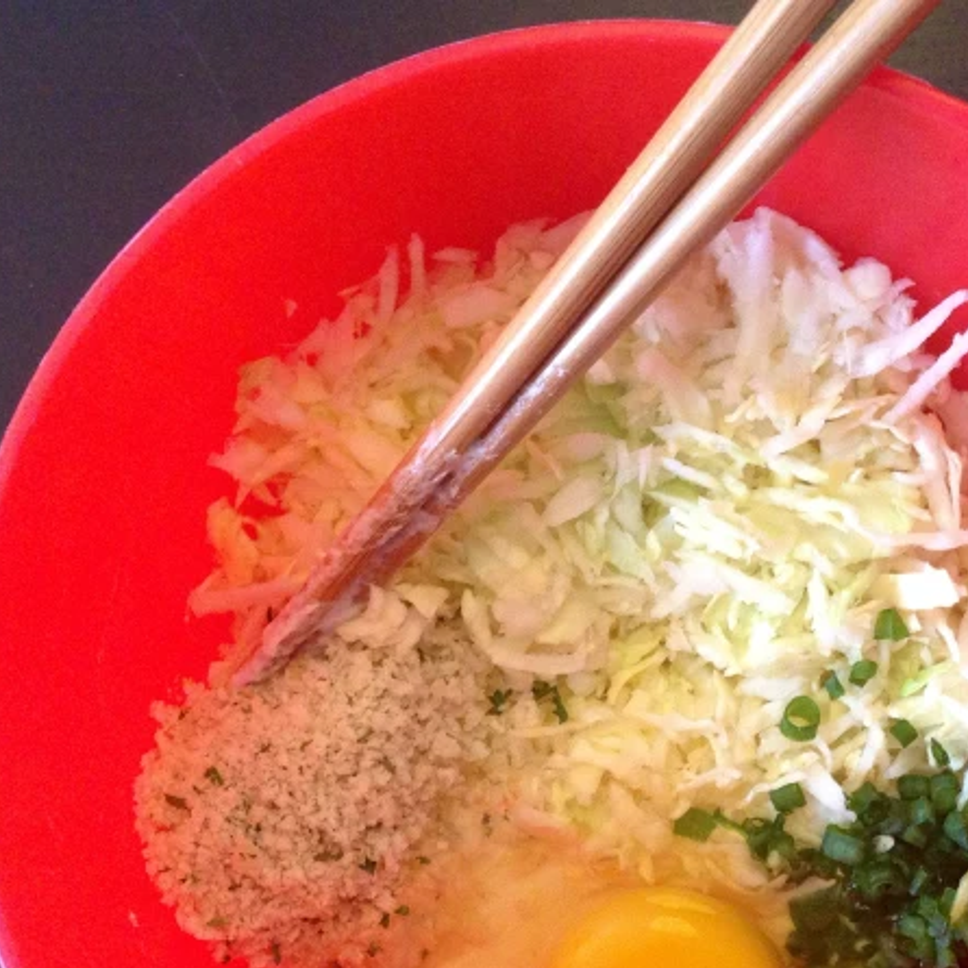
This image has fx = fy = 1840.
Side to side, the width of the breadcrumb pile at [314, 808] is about 6.4 cm.
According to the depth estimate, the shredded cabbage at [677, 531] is 31.2 cm from the camera.
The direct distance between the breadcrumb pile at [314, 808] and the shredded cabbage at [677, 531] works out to 7.6 cm.
